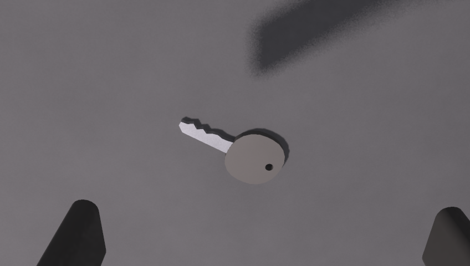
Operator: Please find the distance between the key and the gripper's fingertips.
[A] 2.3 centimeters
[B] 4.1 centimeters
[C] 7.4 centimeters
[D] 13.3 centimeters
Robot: C
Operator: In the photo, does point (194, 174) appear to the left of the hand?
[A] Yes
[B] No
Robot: A
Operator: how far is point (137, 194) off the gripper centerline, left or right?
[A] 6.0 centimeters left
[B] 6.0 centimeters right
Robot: A
